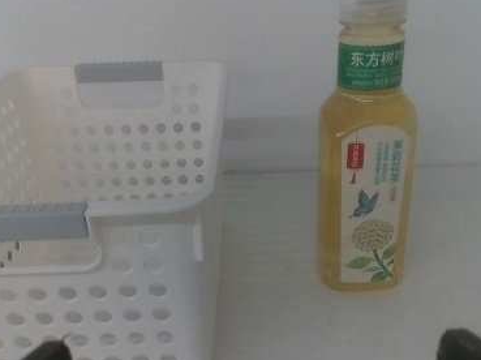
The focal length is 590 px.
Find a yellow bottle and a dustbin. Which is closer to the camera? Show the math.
Yellow bottle: pixel (370, 148), depth ≈ 37.4 cm
Dustbin: pixel (146, 188), depth ≈ 53.5 cm
Compare the depths: 37.4 < 53.5
Closer to the camera: yellow bottle
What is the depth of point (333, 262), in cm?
42.5
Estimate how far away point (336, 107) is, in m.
0.379
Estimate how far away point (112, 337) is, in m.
0.305
